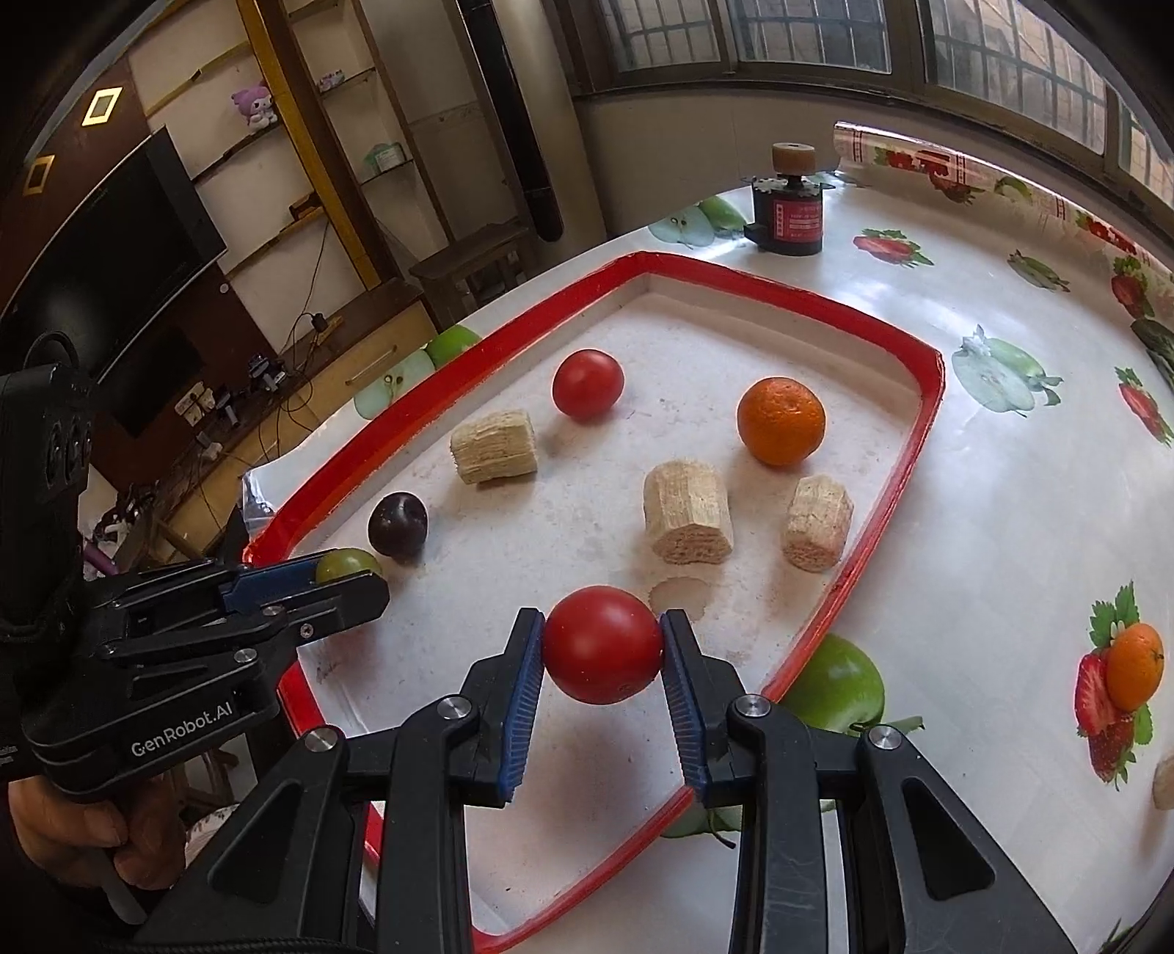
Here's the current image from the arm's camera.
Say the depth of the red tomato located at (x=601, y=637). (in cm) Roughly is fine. I'd say 11 centimetres.
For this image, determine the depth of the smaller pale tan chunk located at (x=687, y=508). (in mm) 146 millimetres.
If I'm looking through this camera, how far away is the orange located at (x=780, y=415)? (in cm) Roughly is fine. Close to 16 centimetres.
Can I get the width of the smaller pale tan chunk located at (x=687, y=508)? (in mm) Maybe 29 millimetres.
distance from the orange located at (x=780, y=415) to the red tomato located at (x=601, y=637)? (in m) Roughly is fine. Best guess: 0.11 metres.
